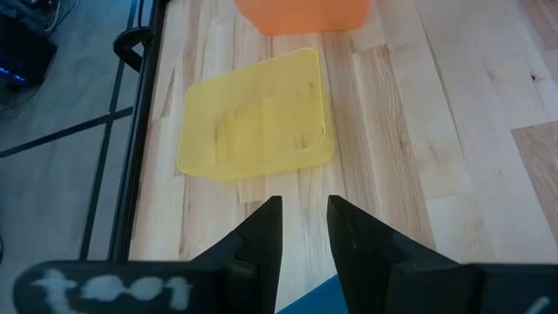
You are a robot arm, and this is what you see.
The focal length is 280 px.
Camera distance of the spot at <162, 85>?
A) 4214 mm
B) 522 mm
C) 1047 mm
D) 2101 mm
B
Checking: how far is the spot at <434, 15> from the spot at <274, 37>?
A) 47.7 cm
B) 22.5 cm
B
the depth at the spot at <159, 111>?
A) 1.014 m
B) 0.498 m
B
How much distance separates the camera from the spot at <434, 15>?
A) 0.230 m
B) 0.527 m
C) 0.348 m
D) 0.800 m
C
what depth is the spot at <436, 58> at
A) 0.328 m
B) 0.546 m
A
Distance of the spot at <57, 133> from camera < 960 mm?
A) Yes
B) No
B
